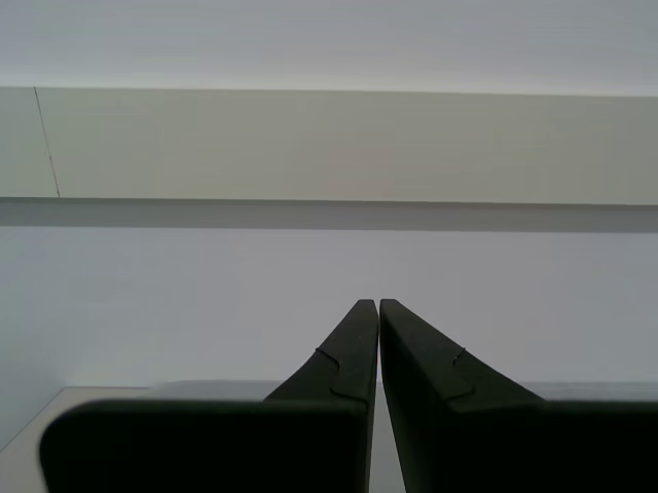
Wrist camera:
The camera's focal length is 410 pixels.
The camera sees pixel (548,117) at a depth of 411 mm.
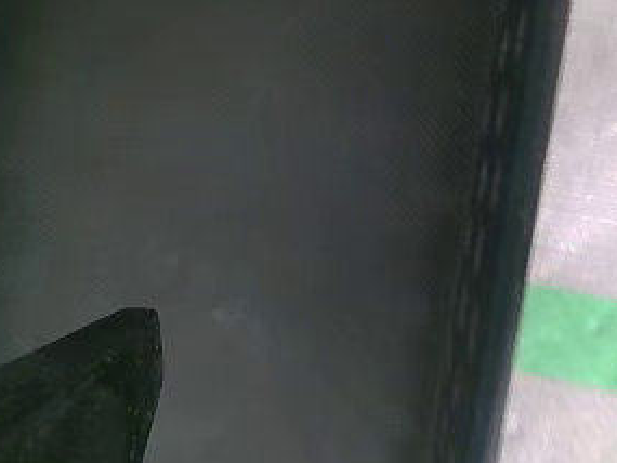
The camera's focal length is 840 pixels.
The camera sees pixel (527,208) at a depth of 118 mm.
